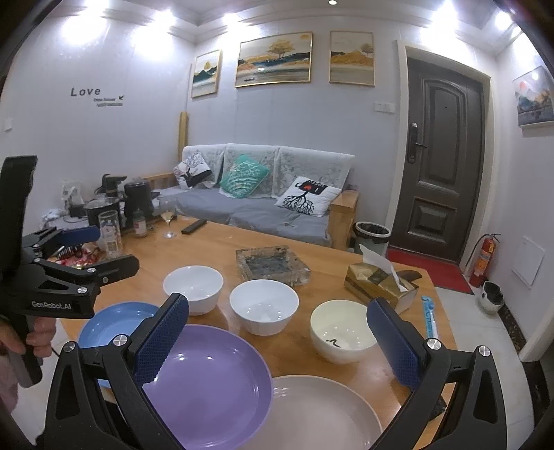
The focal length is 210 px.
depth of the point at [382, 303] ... 0.09 m.
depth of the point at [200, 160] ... 2.03 m.
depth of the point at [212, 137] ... 2.11 m.
